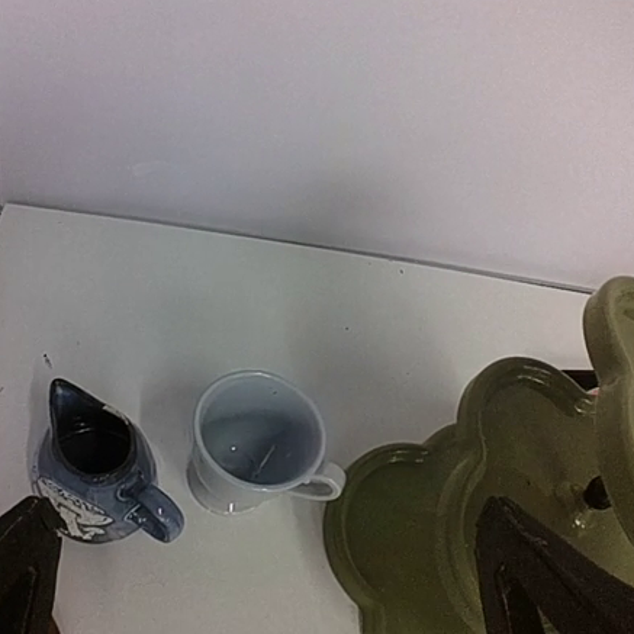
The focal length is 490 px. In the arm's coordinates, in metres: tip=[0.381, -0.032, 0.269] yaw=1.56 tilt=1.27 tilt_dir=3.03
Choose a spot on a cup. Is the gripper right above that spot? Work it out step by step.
Cup: at (260, 434)
Where the gripper would land: (153, 630)
Error right in the image ≈ 0.059 m
Error up in the image ≈ 0.146 m
Image right, in the arm's axes = (cos(yaw), sin(yaw)) = (cos(1.56), sin(1.56)) = (0.011, 1.000)
Image up, in the arm's axes = (-sin(yaw), cos(yaw)) = (-1.000, 0.011)
Move = error right * image right + error up * image up = 0.059 * (0.011, 1.000) + 0.146 * (-1.000, 0.011) = (-0.145, 0.061) m
New position = tip + move = (0.381, -0.032) + (-0.145, 0.061) = (0.236, 0.029) m
Length of the move = sqrt((-0.145)^2 + 0.061^2) = 0.157 m
Lined up (within 0.02 m)? 0.157 >= 0.02, so no
